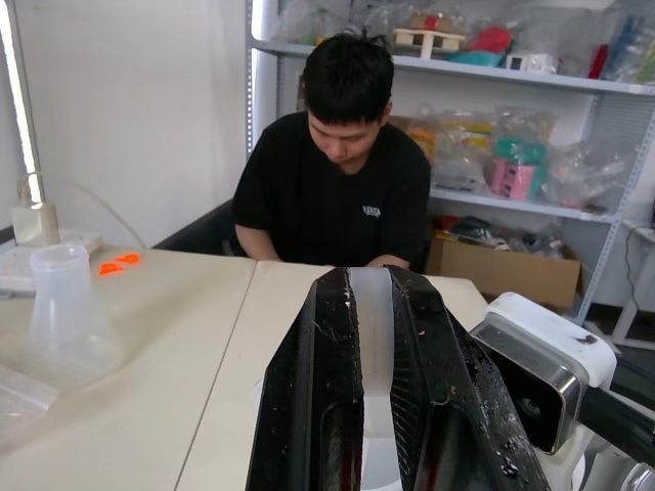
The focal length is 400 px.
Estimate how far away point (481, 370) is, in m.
0.067
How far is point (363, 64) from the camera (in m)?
0.732
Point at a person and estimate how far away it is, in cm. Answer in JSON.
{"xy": [344, 184], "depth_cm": 94.4}
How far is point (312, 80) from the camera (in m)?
0.745
